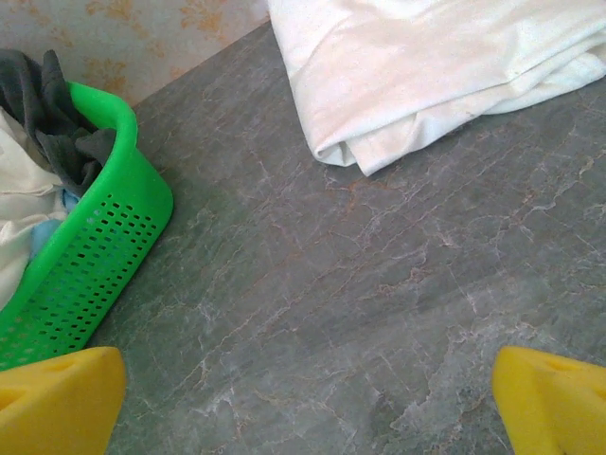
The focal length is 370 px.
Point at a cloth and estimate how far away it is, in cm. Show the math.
Location: (388, 75)
Opposite edges: (292, 87), (579, 87)
Apparent span = 579 - 292 = 287 px
True span ≈ 21.4 cm
Distance = focal length * true span / apparent span = 370 * 21.4 / 287 = 27.6 cm
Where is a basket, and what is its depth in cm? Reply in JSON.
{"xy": [91, 256], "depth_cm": 28.1}
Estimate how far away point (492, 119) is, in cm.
26.4
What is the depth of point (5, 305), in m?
0.24
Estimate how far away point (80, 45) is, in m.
0.40
